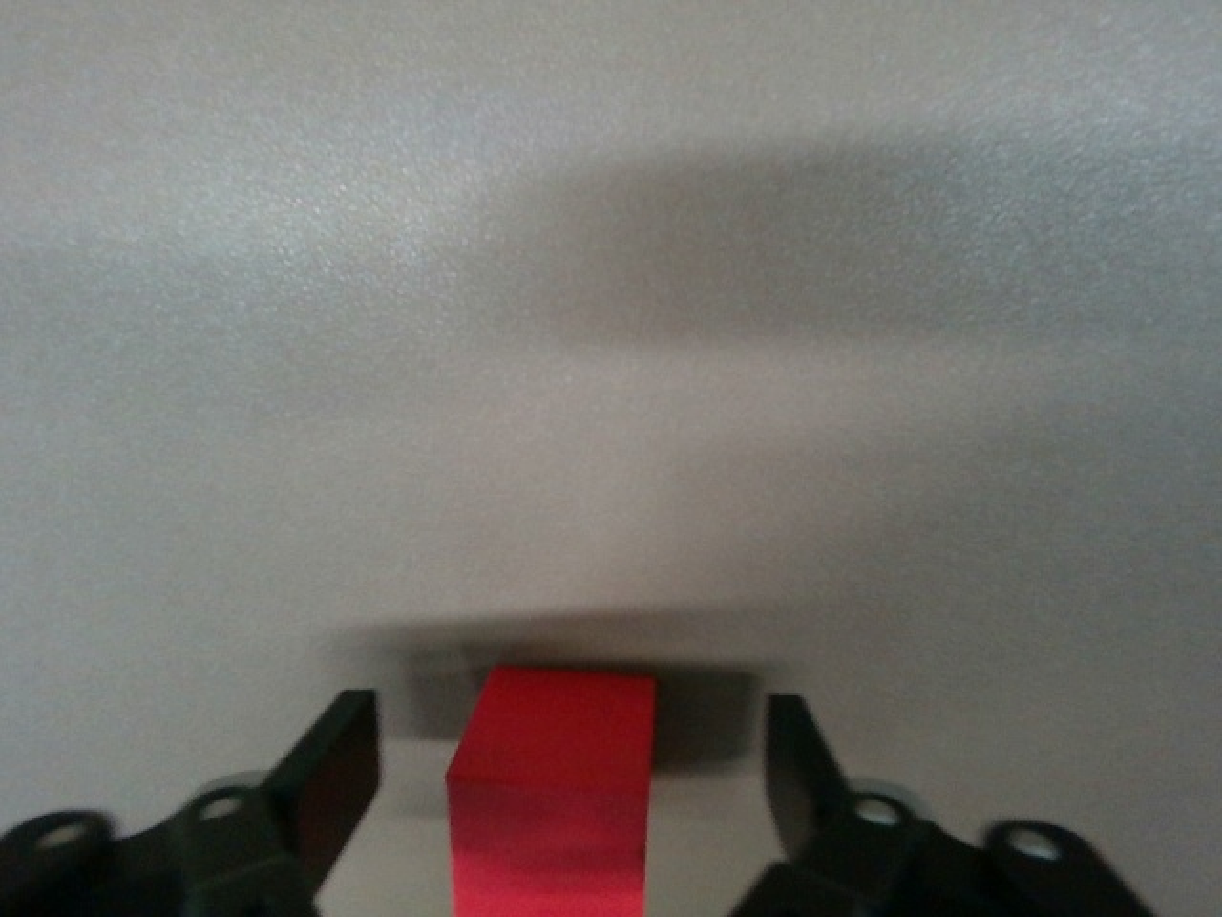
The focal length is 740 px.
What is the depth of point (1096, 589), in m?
0.14
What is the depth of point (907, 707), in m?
0.15
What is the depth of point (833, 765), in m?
0.12
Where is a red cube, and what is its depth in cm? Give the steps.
Location: (550, 789)
Edges: (446, 788), (649, 798)
Apparent size = sqrt((649 - 446)**2 + (798 - 788)**2) = 203 px
Real size ~ 3.3 cm
Depth = focal length * real size / apparent size = 740 * 3.3 / 203 = 12.0 cm
